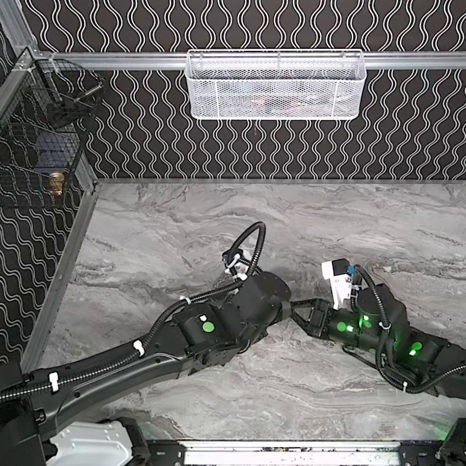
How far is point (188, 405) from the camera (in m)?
0.830
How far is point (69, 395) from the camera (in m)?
0.432
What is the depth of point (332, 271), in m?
0.729
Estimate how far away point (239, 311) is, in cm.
56.4
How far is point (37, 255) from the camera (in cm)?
98.3
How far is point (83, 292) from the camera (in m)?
0.992
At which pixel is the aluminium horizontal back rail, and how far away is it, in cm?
(41, 60), 92.7 cm
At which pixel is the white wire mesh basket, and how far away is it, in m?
(309, 89), 0.962 m
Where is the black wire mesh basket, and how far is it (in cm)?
(30, 155), 94.8 cm
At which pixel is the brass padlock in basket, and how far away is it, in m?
(56, 178), 0.821 m
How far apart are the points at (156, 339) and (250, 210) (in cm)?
68.6
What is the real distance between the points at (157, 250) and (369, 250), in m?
0.561
